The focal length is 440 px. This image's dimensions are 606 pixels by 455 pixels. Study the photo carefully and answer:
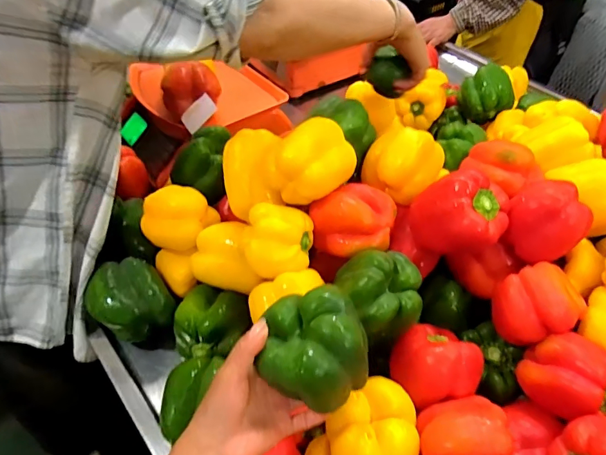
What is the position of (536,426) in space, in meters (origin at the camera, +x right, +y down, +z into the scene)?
(0.252, 0.215, 0.461)

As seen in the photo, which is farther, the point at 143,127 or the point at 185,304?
the point at 143,127

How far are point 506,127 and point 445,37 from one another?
0.622 meters

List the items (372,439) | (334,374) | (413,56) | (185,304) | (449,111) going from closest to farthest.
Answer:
(334,374) → (372,439) → (185,304) → (413,56) → (449,111)

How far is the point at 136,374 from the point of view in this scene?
1.947 feet

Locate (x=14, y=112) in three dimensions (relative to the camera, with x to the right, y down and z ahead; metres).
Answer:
(-0.315, -0.126, 0.505)

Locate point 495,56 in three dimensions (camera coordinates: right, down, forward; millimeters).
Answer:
(615, -546, 1372)

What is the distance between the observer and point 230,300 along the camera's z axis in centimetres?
57.0

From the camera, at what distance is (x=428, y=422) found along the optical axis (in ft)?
1.380

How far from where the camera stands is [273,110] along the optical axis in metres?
0.846

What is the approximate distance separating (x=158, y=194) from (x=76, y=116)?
13.2 cm

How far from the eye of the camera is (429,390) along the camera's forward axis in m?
0.452

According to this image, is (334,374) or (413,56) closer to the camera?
(334,374)

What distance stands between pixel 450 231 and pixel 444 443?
21.0 centimetres

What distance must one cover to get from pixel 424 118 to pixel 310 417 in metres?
0.639

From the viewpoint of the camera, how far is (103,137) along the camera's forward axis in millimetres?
558

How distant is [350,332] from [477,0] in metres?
1.165

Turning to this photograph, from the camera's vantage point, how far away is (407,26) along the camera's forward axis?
582 millimetres

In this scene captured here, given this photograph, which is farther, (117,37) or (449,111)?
(449,111)

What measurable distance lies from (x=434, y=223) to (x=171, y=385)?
0.343 meters

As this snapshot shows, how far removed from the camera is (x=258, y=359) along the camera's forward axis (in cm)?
36.2

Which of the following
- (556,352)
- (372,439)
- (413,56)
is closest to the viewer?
(372,439)

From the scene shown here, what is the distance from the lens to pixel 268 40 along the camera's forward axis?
1.559 feet
